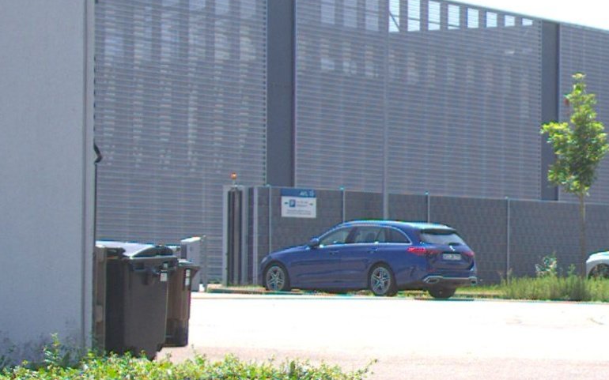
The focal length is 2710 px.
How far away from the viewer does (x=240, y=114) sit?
246ft

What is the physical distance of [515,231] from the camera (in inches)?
2372

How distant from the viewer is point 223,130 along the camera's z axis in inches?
2911

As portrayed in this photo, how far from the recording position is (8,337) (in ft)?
33.4

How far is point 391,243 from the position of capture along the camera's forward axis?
51.1m

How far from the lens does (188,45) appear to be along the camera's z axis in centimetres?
7286
